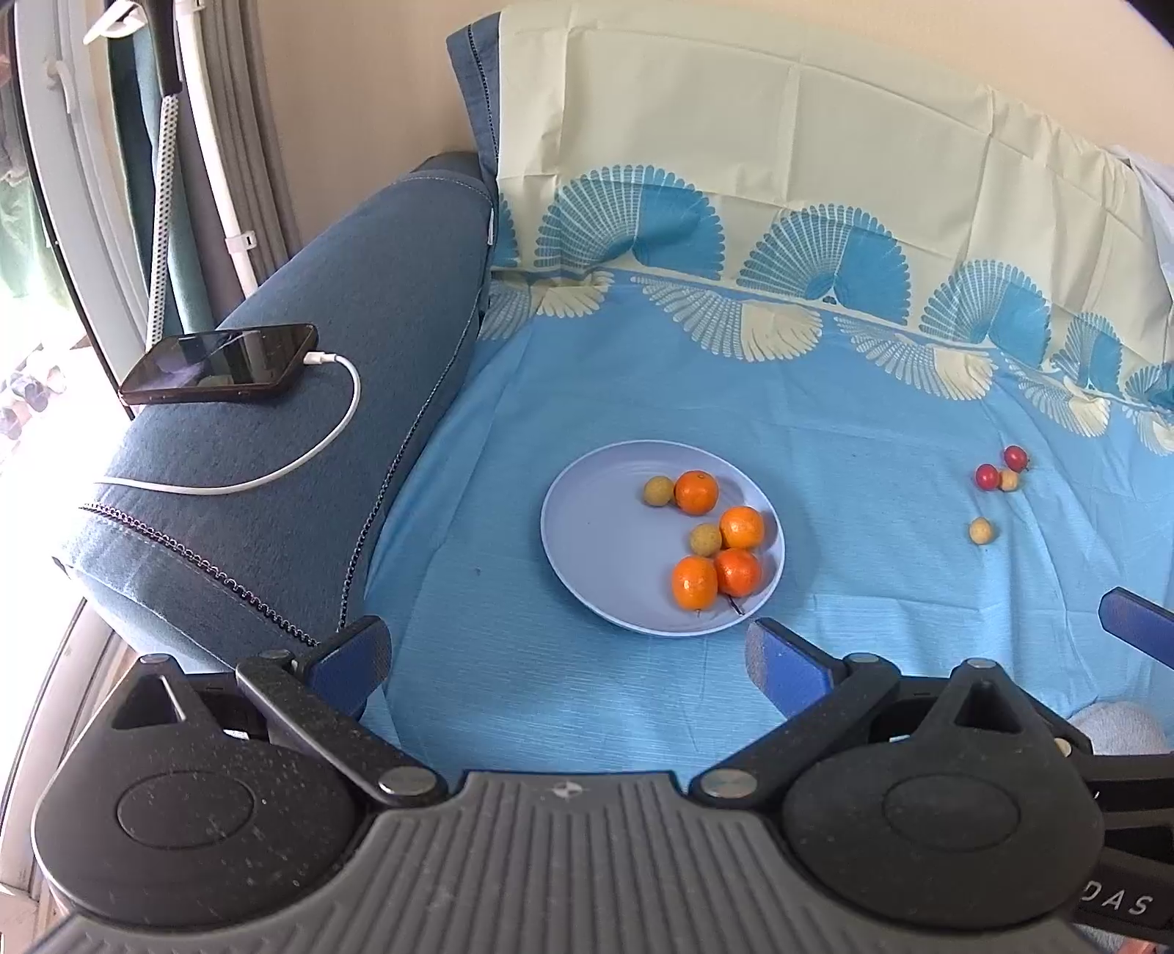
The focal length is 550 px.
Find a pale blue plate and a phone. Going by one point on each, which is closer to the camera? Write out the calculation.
Pale blue plate: at (602, 544), depth ≈ 42.5 cm
Phone: at (221, 364), depth ≈ 31.2 cm
Compare the depths: 31.2 < 42.5
Closer: phone
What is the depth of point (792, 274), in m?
0.666
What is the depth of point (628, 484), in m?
0.463
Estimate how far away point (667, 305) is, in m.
0.642
